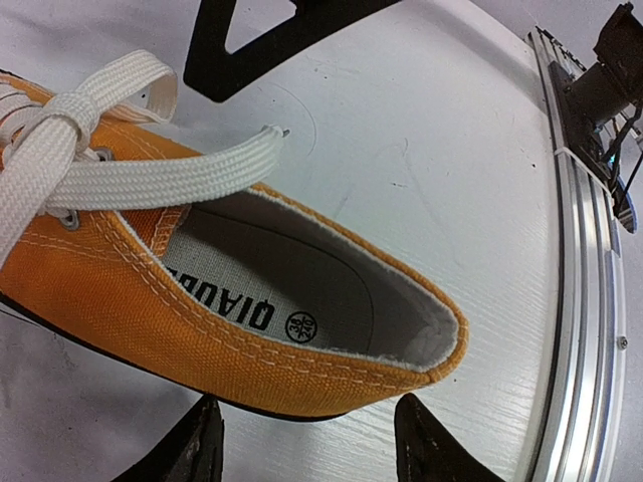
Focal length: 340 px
(1) What is the current distance between the fingertips and the orange canvas shoe? Reply in plain English.
Solution: 6.6 centimeters from the fingertips.
